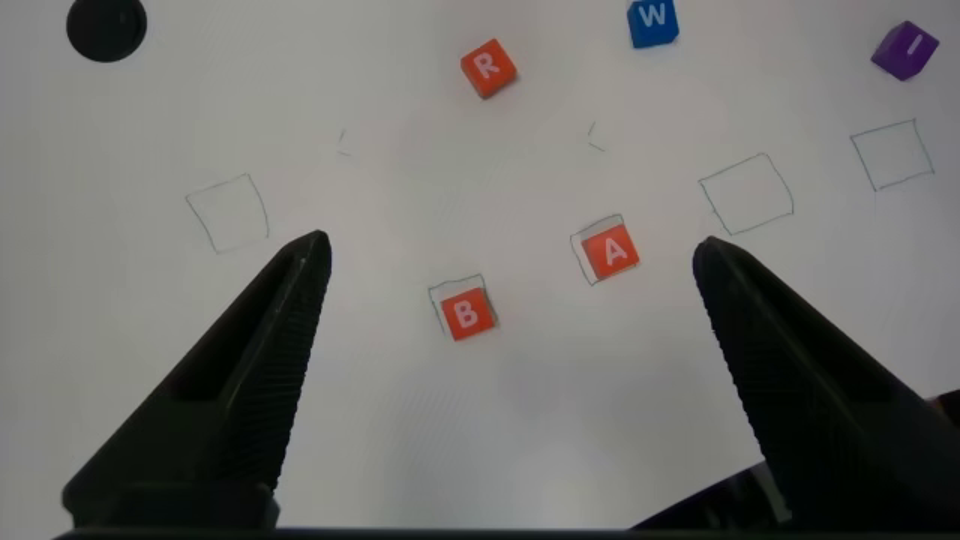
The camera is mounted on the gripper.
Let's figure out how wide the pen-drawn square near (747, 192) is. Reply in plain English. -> About 2.3 in across.
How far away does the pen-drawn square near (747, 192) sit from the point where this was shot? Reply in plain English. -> About 14.2 in from the camera.
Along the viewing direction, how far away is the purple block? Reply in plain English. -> It's about 14.0 in away.
